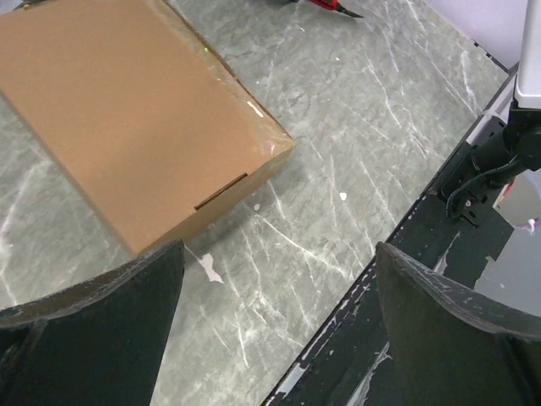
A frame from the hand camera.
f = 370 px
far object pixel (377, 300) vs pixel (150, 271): Pixel (377, 300).
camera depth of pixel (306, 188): 0.426 metres.
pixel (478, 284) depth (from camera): 0.425 metres.
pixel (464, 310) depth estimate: 0.077 metres.
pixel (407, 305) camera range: 0.105 metres.
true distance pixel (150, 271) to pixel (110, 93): 0.282 metres.
